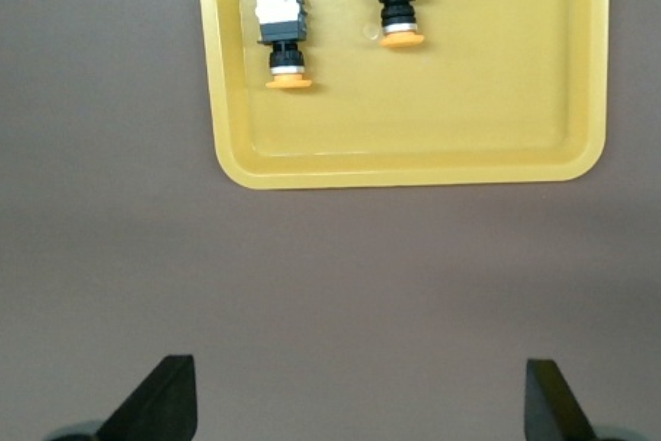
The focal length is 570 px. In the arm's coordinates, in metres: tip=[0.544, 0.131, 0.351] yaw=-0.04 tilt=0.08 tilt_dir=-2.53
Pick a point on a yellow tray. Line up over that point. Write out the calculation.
Yellow tray: pixel (218, 32)
Where the gripper would land: (411, 171)
Offset right in the image ≈ -0.161 m
Offset up in the image ≈ 0.121 m
Image right, in the arm's axes = (cos(yaw), sin(yaw)) = (cos(-0.04), sin(-0.04)) = (0.999, -0.040)
Image up, in the arm's axes = (-sin(yaw), cos(yaw)) = (0.040, 0.999)
Move = offset right × image right + offset up × image up = -0.161 × (0.999, -0.040) + 0.121 × (0.040, 0.999) = (-0.156, 0.127) m
Goal = tip + move = (0.544, 0.131) + (-0.156, 0.127) = (0.388, 0.258) m
Distance to move = √((-0.156)² + 0.127²) = 0.201 m
Already lined up (within 0.02 m)? 0.201 ≥ 0.02, so no
